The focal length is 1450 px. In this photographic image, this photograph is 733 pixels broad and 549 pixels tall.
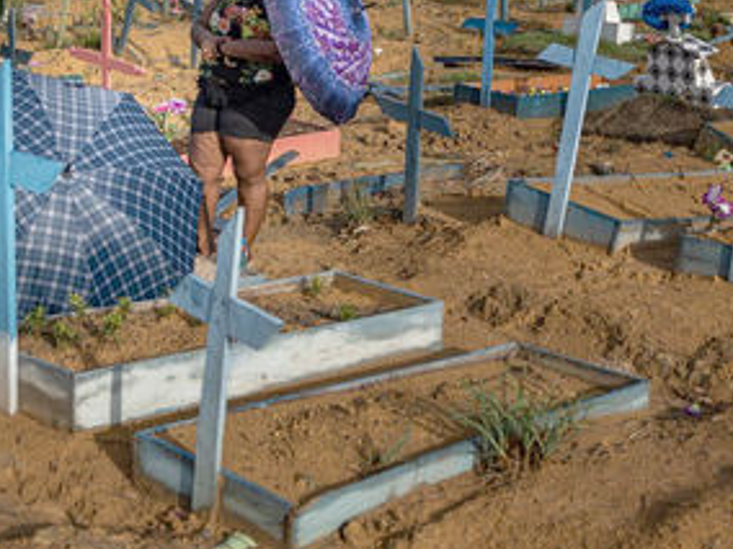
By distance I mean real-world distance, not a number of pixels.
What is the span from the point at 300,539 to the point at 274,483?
490 mm

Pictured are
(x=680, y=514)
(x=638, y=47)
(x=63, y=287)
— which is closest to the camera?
(x=680, y=514)

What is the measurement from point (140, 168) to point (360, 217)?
2.54 m

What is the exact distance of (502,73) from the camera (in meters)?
15.0

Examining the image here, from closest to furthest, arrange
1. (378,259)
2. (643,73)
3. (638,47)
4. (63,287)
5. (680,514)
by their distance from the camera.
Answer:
(680,514) → (63,287) → (378,259) → (643,73) → (638,47)

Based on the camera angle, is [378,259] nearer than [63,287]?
No

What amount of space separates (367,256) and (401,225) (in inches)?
26.9

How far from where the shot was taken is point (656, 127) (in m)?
12.1

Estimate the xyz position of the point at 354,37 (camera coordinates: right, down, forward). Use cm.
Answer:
(-6, -129, 792)

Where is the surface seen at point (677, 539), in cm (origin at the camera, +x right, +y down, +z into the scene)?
(112, 96, 517)

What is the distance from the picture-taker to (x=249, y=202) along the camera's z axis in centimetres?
802

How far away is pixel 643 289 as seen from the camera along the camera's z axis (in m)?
8.31

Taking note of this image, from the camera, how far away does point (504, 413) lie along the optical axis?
6009 mm

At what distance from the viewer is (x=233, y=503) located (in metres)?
5.52

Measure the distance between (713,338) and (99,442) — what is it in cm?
334

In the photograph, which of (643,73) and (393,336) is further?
(643,73)

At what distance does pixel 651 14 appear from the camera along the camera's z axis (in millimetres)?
13162

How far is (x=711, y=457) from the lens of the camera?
19.6 feet

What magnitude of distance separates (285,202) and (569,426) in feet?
14.0

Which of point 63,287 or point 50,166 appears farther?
point 63,287

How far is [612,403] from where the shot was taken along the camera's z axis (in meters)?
6.53

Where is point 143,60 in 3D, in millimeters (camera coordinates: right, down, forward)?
(-2246, -2166, 14899)

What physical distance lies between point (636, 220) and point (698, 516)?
404cm
